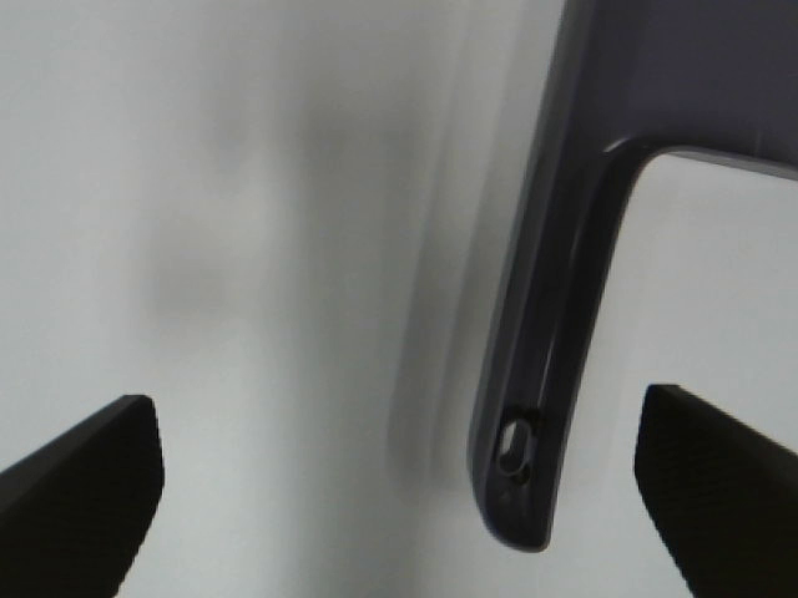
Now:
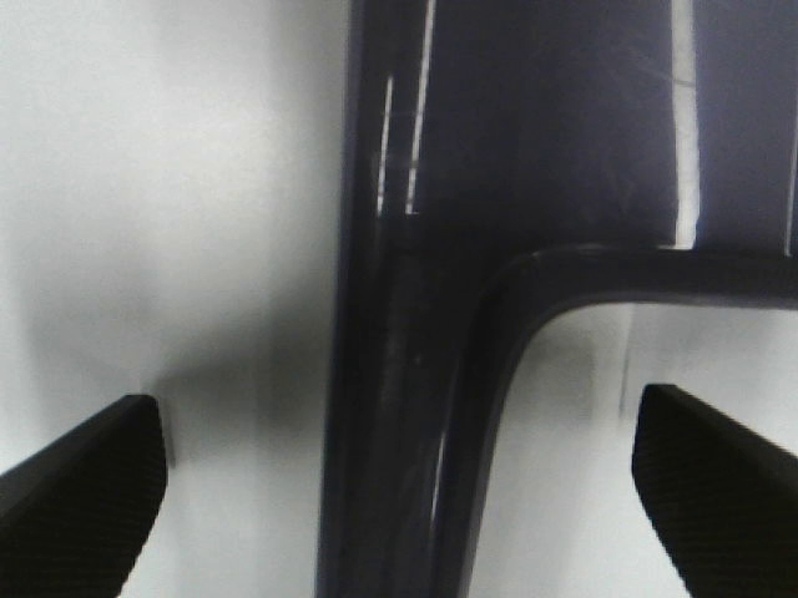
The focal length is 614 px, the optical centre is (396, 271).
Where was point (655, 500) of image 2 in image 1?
on the gripper
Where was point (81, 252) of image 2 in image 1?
[365, 128]
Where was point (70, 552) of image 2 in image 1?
on the gripper
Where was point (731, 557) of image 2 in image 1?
on the gripper
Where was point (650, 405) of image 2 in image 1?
on the gripper
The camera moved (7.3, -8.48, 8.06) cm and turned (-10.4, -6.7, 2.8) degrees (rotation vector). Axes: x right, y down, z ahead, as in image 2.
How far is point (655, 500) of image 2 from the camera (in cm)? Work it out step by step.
Match in image 1: it moves with the camera, so can't triangulate
Estimated depth ≈ 11.1 cm
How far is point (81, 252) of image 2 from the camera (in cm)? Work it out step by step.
Match in image 1: (365, 128)
Lens distortion: small
Corrected for the turn = (365, 128) rotated by (10.4, 6.7, -2.8) degrees = (427, 4)
Shift in x = 427 - 81 = 346 px
Pixels from centre = 427 - 396 = 31 px
Depth = (focal length × move right - pixels from centre × move ahead) / shift = (614 × 7.3 - 31 × 8.06) / 346 = (4482.2 - 249.86) / 346 = 4232.34 / 346 = 12.2 cm
